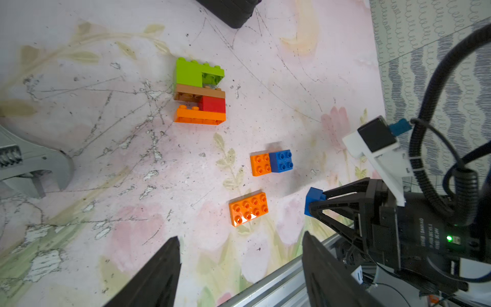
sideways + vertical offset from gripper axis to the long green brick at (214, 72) 3.7 centimeters left; 7.0 centimeters up.
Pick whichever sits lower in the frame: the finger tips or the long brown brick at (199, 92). The finger tips.
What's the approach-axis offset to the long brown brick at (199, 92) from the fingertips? Roughly 16.5 centimeters.
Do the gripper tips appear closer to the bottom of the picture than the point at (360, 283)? No.
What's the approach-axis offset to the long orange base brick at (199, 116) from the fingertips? Roughly 14.9 centimeters.
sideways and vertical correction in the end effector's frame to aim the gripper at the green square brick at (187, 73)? 6.7 centimeters left; 7.0 centimeters up.
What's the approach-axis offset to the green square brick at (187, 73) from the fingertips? Roughly 16.9 centimeters.
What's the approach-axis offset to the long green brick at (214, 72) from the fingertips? Roughly 18.8 centimeters.
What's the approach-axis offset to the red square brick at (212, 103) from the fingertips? Roughly 16.5 centimeters.
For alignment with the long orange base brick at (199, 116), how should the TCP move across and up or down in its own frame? 5.4 centimeters left; 2.4 centimeters up.
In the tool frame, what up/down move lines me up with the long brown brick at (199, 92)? 5.0 centimeters up.
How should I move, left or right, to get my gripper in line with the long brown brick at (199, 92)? Left.
